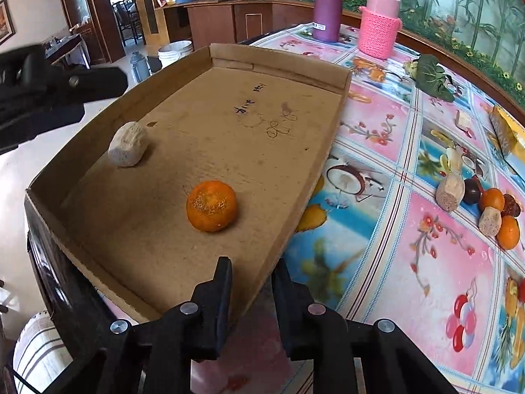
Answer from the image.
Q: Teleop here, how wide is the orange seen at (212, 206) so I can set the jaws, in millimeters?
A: Looks like 32 mm.
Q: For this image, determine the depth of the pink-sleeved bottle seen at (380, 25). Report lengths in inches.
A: I'd estimate 11.3 in.
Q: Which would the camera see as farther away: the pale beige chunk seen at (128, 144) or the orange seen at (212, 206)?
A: The pale beige chunk is further away.
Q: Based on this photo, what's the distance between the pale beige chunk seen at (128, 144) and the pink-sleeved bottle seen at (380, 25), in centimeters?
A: Best guess: 47.0 cm.
